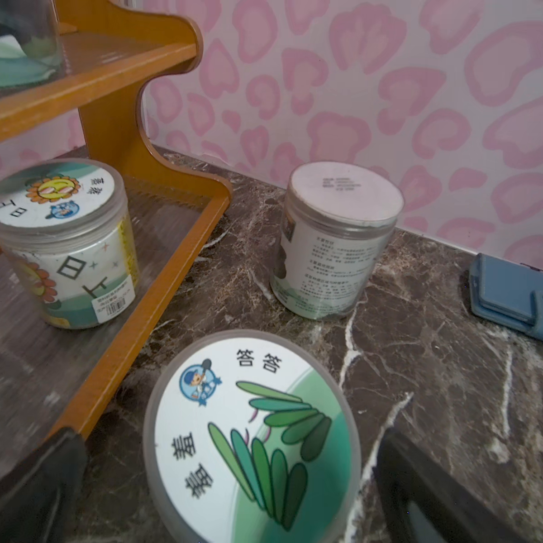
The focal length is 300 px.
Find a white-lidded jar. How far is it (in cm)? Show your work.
Position in the image: (344, 204)
Opposite edges: (281, 224), (378, 257)
Apparent span = √((378 − 281)² + (257 − 224)²) = 102 px
True span ≈ 7.4 cm
Distance = focal length × true span / apparent span = 300 × 7.4 / 102 = 21.8 cm
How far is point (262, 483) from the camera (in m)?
0.104
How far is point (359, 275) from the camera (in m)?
0.236
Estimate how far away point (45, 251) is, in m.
0.175
